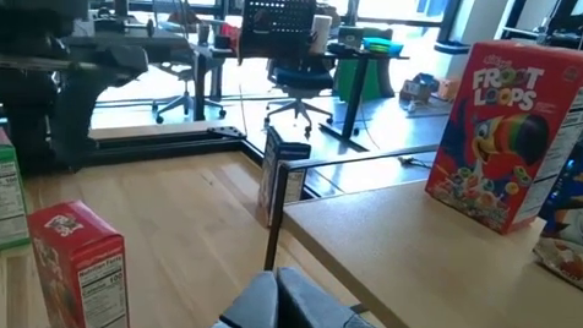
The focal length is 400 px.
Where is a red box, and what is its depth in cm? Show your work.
Pixel: (533, 86)
Edge pixels: (462, 211), (550, 48)
Size in pixels = sqrt((550 - 462)^2 + (211 - 48)^2) = 185 px
Physical size ≈ 12.0 cm
Distance from the camera = focal length * physical size / size in pixels = 400 * 12.0 / 185 = 25.9 cm
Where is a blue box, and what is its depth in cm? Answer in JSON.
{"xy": [579, 250], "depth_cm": 23.2}
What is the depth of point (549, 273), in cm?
24.9
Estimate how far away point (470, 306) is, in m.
0.217
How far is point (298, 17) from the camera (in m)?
2.580
